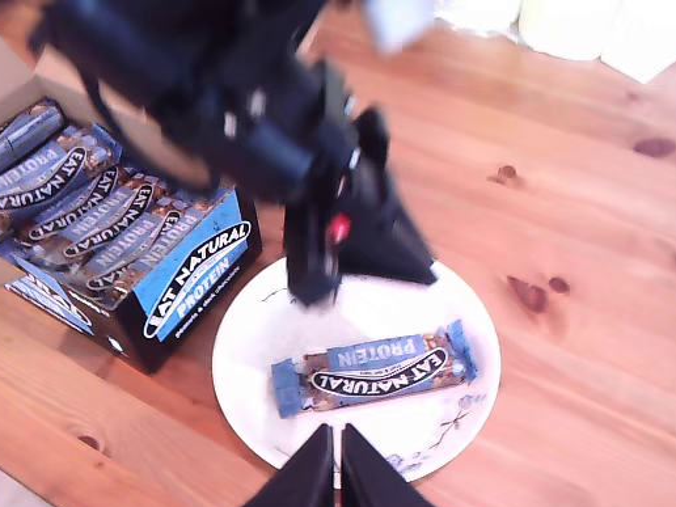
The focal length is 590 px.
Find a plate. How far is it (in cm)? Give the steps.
Location: (410, 427)
Edges: (212, 371), (499, 376)
Apparent size = √((499 − 212)² + (376 − 371)²) = 287 px
True size ≈ 19.1 cm
Distance = focal length × true size ÷ apparent size = 590 × 19.1 ÷ 287 = 39.3 cm
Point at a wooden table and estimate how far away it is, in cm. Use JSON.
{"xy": [634, 236], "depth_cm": 49.3}
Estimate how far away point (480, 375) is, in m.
0.400
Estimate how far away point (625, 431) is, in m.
0.401
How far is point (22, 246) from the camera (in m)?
0.465
